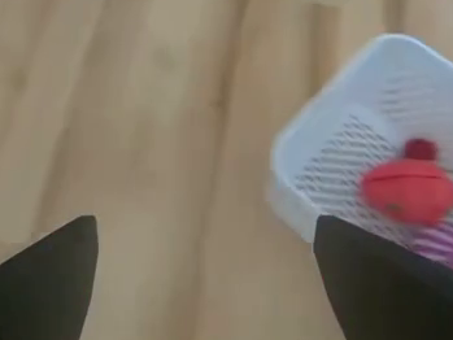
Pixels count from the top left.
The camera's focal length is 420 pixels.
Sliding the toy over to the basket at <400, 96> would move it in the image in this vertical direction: up.
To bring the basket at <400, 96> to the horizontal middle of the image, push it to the left.
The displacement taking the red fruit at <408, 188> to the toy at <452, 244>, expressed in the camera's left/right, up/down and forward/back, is 2.3 centimetres right, 3.7 centimetres down and 1.4 centimetres back.
